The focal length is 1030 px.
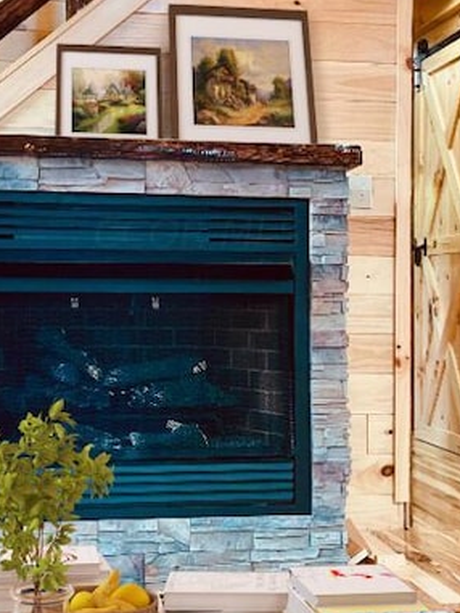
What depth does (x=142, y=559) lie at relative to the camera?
2.91 meters

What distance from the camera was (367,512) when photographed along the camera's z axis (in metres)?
3.57

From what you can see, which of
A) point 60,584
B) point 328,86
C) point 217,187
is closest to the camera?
point 60,584

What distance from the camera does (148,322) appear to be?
309 centimetres

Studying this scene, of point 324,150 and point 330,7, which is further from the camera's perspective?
point 330,7

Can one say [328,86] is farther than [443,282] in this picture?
No

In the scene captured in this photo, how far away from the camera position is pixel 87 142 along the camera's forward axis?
289 centimetres

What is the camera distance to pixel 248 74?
3502 millimetres

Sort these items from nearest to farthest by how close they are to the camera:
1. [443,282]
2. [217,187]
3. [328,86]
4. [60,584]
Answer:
[60,584] < [217,187] < [328,86] < [443,282]

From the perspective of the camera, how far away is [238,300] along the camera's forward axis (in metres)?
3.13

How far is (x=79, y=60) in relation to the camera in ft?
11.0

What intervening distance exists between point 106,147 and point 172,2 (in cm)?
87

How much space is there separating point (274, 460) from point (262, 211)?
2.42ft

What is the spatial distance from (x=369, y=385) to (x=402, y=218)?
0.60 meters

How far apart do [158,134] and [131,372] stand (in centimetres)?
86

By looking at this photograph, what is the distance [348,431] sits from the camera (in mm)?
3159

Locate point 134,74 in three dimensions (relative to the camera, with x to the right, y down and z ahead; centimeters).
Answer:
(-32, -78, 342)

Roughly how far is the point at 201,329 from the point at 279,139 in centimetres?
77

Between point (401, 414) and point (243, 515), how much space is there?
808 mm

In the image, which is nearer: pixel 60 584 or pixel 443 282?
pixel 60 584

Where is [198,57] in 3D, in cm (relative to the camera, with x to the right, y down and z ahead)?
(-11, -85, 347)

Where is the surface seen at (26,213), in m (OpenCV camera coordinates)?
(-0.58, -0.27, 2.92)

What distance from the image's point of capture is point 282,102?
139 inches
